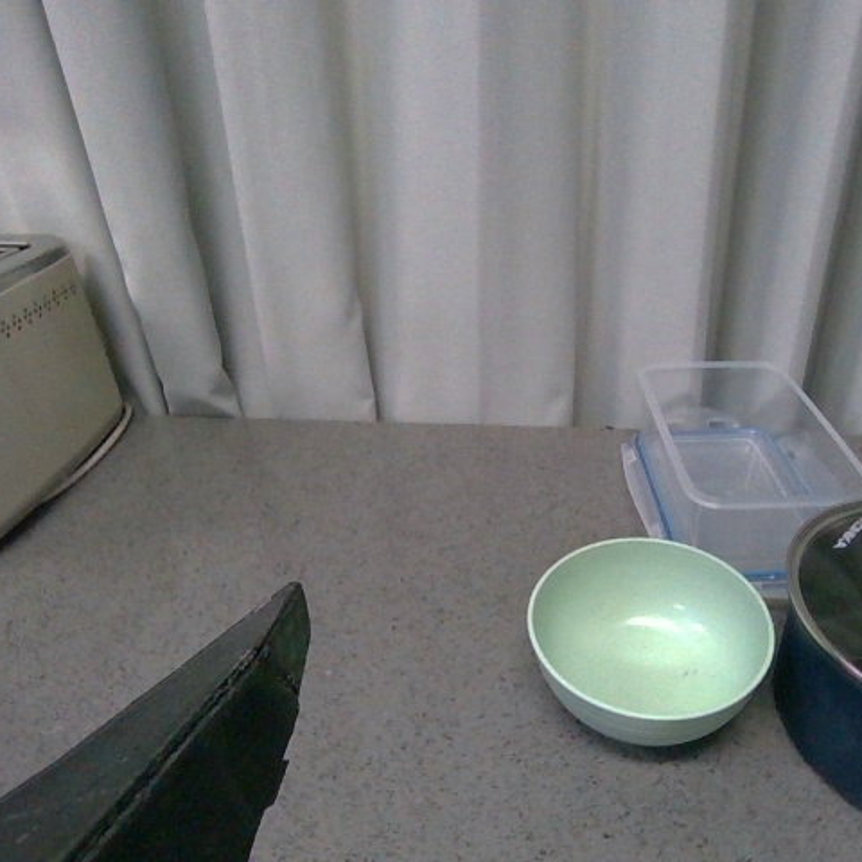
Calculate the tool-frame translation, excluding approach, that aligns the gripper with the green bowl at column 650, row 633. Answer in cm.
right: 6.5 cm and down: 25.4 cm
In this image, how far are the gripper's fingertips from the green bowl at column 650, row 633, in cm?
around 36.0 cm
